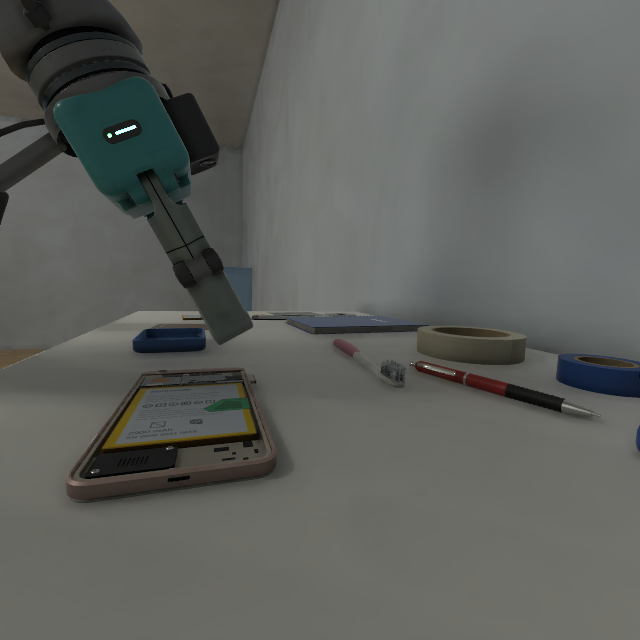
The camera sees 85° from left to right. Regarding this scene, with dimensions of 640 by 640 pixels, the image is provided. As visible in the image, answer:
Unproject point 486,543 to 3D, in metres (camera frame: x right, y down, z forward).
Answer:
(0.049, 0.066, 0.102)

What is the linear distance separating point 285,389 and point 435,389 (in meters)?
0.11

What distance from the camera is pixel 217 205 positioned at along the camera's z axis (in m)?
4.29

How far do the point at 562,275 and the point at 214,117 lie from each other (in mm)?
3909

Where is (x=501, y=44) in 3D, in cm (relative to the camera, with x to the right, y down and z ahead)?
(25.6, -38.8, 48.8)

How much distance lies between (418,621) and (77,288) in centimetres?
477.5

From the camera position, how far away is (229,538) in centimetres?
10.1

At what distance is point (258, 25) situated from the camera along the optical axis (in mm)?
2221

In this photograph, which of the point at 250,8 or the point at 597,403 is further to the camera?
the point at 250,8

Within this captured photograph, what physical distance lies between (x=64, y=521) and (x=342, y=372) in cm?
21.2

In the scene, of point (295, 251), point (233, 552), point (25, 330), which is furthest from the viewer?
point (25, 330)

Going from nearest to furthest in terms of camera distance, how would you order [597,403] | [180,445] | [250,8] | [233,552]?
[233,552]
[180,445]
[597,403]
[250,8]

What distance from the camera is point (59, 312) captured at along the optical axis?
3910 millimetres

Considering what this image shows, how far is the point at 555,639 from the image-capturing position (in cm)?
7.4

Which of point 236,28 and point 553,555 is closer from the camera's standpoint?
point 553,555

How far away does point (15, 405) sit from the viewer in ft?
0.65

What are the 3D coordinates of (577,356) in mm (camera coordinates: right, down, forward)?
(219, 31, 294)

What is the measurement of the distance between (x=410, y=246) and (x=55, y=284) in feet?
14.63

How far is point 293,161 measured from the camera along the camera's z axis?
5.592ft

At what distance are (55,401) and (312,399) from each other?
15.4 centimetres

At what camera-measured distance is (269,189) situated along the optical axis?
2.39 meters

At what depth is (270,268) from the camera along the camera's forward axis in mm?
2370

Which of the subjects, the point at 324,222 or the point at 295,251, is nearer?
the point at 324,222
